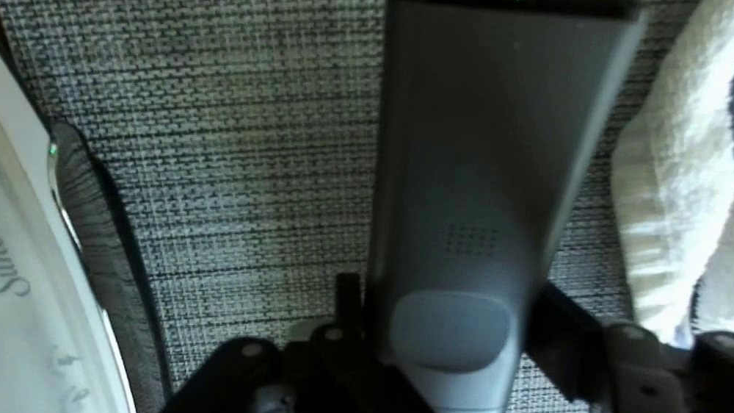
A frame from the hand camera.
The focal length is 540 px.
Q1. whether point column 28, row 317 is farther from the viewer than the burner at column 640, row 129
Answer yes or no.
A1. Burner not found

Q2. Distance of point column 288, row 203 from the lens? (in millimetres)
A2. 171 mm

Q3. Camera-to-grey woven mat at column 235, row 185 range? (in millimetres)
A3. 167 mm

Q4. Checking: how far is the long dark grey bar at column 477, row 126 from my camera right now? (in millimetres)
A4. 114 mm

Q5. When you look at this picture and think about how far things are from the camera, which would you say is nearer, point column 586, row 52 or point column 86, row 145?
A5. Point column 586, row 52

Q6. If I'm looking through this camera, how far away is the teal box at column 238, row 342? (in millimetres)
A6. Not visible

